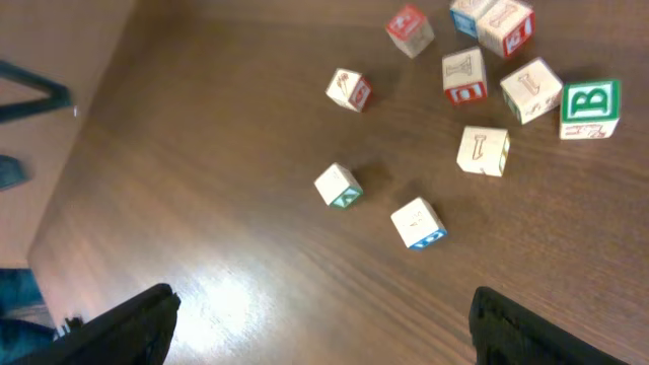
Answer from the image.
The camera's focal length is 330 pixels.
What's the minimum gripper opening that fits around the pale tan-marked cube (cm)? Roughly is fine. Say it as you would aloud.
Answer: four centimetres
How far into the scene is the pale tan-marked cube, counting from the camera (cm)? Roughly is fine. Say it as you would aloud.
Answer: twenty-five centimetres
